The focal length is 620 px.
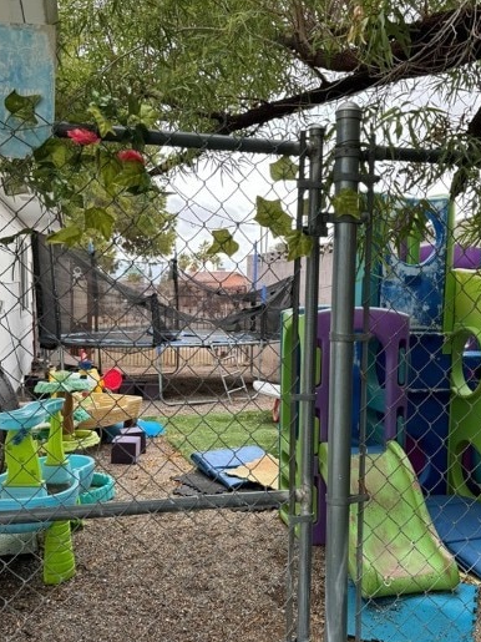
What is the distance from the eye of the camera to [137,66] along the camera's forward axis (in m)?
2.89

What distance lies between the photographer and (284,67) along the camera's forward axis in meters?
2.73

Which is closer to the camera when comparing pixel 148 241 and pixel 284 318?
pixel 148 241

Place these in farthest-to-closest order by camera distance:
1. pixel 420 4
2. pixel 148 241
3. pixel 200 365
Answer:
1. pixel 200 365
2. pixel 420 4
3. pixel 148 241

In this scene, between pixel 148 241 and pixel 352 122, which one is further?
pixel 148 241

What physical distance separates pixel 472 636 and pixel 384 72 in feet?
6.83

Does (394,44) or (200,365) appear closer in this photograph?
(394,44)

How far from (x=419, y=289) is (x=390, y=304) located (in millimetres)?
220

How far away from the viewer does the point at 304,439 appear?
4.37 feet

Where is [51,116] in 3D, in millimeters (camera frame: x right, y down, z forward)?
(-344, -372, 1178)

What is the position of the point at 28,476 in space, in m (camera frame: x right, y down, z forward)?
(-0.95, 0.70, 2.81)

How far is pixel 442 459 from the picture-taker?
3934 millimetres

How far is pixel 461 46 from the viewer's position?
70.2 inches

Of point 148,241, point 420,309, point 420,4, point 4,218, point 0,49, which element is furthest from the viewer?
point 4,218

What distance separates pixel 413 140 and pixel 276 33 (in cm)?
124

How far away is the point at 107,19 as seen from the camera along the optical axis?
294 cm

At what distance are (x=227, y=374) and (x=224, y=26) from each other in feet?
14.2

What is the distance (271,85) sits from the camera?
2727mm

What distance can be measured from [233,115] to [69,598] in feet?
7.48

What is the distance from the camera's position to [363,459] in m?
1.25

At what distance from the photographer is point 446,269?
3929 millimetres

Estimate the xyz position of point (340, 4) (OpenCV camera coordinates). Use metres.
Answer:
(0.36, -1.13, 2.29)

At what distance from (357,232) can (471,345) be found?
12.8 feet
